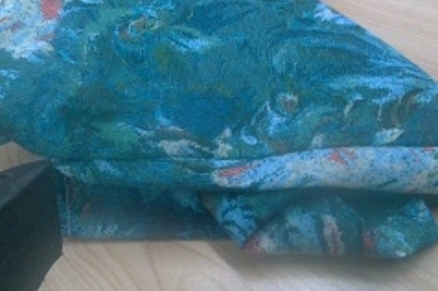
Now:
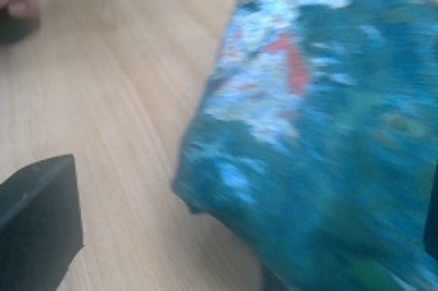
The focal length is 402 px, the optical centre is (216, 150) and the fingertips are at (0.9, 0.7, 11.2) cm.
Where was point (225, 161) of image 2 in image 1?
out of view
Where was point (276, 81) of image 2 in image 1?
[30, 12]
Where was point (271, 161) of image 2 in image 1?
[24, 69]
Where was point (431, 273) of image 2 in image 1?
[165, 119]
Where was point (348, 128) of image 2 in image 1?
[95, 34]
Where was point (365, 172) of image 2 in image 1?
[111, 63]
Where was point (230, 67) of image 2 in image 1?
out of view
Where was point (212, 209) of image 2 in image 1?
out of view
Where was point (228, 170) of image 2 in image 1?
out of view
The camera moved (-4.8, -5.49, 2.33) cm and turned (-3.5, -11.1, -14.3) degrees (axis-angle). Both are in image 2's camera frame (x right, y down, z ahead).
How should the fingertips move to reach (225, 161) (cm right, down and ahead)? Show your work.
Match in image 1: out of view, so can't triangulate
Depth by eye ≈ 12.9 cm
Right of the camera = (x − centre x) × depth ÷ focal length = (225 − 216) × 12.9 ÷ 402 = 0.3 cm
Down from the camera = (y − centre y) × depth ÷ focal length = (161 − 150) × 12.9 ÷ 402 = 0.4 cm
From the fingertips = (right, down, depth) − fingertips = (0.3, 0.4, 12.9) − (0.9, 0.7, 11.2) = (-0.6, -0.3, 1.7) cm
Is that point where the fingertips would close? no
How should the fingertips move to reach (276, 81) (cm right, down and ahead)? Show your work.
Match in image 1: (30, 12)
Lens distortion: small
Corrected for the turn = (30, 12) rotated by (3.5, 11.1, 14.3) degrees = (154, -38)
Parallax in x = 154 − 276 = -122 px
Pixels from centre = 154 − 216 = -62 px
Depth = (focal length × move right − pixels from centre × move ahead) ÷ parallax = (402 × (-4.8) − (-62) × 2.33) ÷ (-122) = (-1929.6 − (-144.46)) ÷ (-122) = -1785.14 ÷ (-122) = 14.6 cm
Right of the camera = (x − centre x) × depth ÷ focal length = (276 − 216) × 14.6 ÷ 402 = 2.2 cm
Down from the camera = (y − centre y) × depth ÷ focal length = (81 − 150) × 14.6 ÷ 402 = -2.5 cm
From the fingertips = (right, down, depth) − fingertips = (2.2, -2.5, 14.6) − (0.9, 0.7, 11.2) = (1.3, -3.2, 3.4) cm
Is that point where the fingertips would close? no
